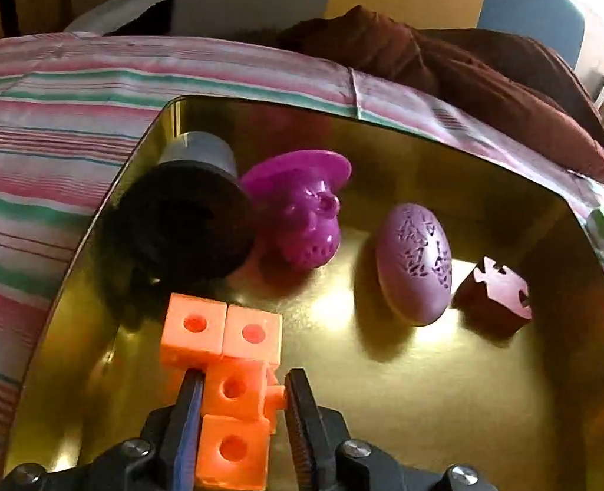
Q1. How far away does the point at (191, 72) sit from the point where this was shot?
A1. Approx. 30.4 centimeters

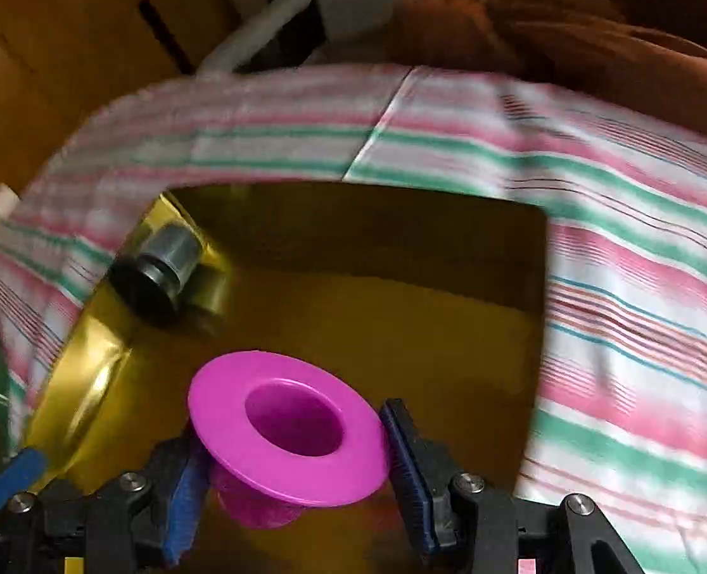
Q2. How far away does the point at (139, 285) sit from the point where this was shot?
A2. Approx. 24.0 centimeters

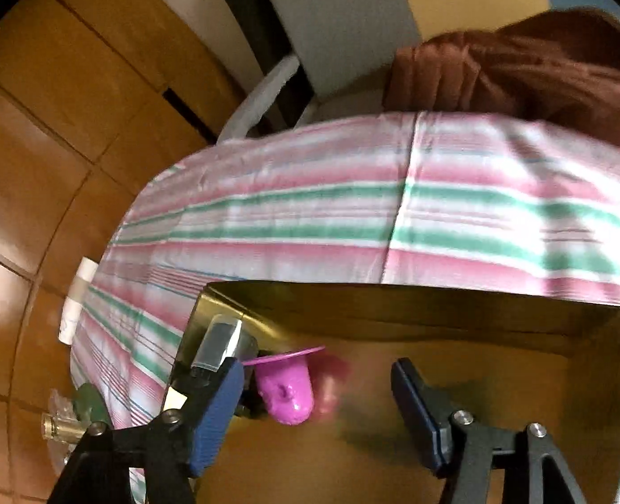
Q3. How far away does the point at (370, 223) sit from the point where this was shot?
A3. Approx. 21.6 centimeters

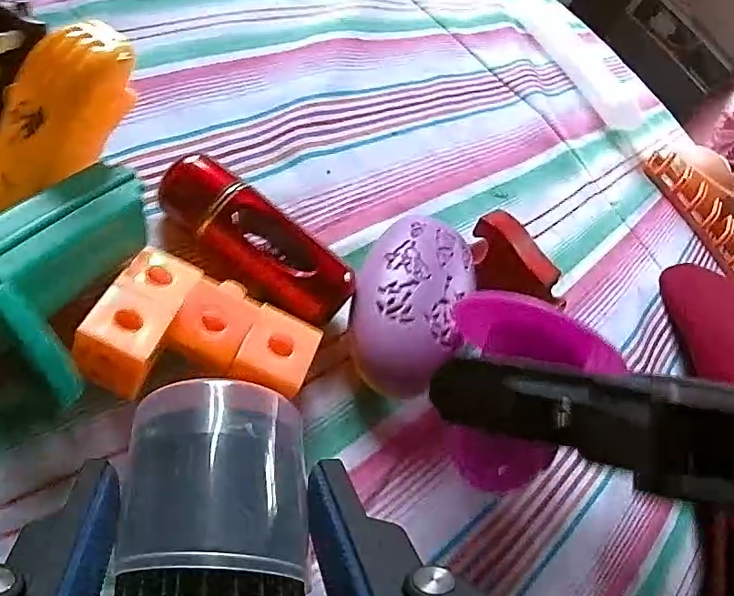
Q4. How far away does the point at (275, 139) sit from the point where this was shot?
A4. Approx. 24.9 centimeters

